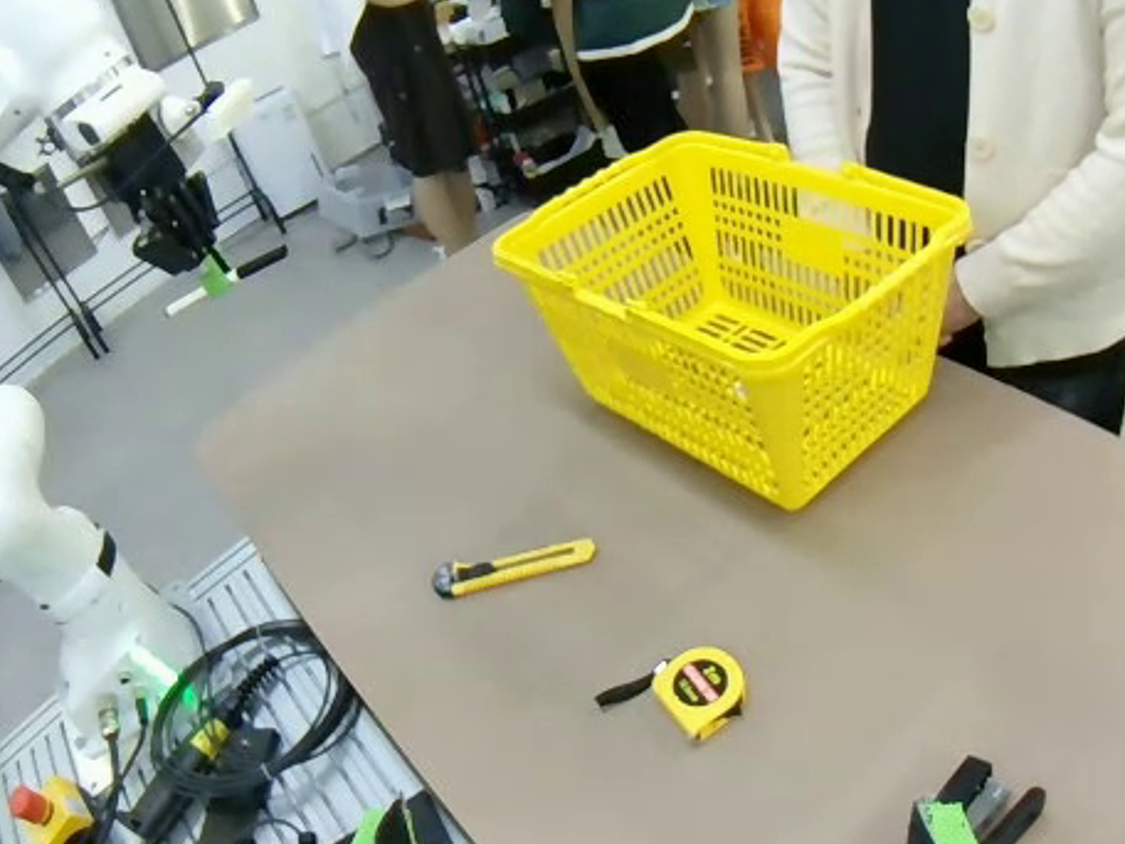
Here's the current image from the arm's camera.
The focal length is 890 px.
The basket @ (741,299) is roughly 39.3cm across.
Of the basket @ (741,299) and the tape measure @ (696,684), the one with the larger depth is the basket.
